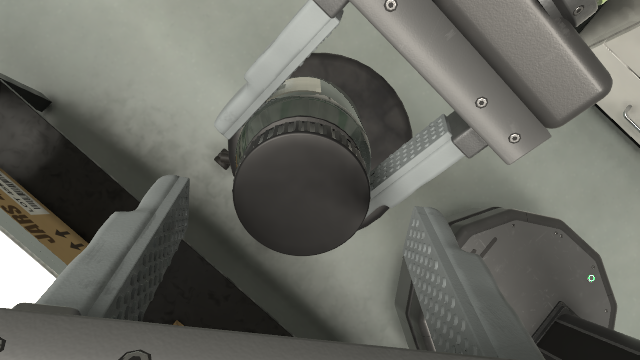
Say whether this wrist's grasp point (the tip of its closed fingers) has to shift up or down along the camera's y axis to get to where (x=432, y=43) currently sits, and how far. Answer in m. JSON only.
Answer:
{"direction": "up", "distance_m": 0.062}

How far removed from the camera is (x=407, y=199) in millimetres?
1363

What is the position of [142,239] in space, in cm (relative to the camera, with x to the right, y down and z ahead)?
(-4.6, 1.5, 11.8)

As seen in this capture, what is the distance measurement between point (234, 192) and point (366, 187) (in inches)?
2.02

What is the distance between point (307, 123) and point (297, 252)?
2.09 inches

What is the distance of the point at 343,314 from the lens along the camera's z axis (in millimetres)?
1325

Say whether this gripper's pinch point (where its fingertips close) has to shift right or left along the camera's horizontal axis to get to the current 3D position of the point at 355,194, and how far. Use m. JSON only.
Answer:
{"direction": "right", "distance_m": 0.021}

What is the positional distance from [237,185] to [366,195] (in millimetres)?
50

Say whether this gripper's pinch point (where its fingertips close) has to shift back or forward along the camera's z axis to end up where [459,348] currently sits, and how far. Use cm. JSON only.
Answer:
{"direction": "back", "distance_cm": 5.4}

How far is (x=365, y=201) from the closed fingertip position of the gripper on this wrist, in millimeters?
29

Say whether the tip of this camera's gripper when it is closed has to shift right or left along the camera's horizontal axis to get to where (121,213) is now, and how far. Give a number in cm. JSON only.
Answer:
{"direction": "left", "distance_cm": 4.9}

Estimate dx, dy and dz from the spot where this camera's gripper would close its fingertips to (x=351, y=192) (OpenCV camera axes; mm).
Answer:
(19, -8, 13)

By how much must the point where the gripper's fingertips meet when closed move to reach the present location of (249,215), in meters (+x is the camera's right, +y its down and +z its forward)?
(-0.021, 0.001, 0.016)

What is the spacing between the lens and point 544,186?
4.640ft

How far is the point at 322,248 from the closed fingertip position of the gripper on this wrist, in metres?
0.028

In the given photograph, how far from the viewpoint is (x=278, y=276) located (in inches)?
51.55

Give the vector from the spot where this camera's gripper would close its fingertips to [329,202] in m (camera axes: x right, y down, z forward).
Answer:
(0.011, -0.004, 0.014)

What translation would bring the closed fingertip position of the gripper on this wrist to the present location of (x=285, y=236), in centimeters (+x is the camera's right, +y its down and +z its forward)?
(-0.7, 1.0, 2.0)

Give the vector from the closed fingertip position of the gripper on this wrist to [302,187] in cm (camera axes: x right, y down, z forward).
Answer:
(0.0, -1.0, 1.1)

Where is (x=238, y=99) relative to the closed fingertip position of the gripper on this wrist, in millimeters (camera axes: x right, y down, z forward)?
(-29, -48, 35)
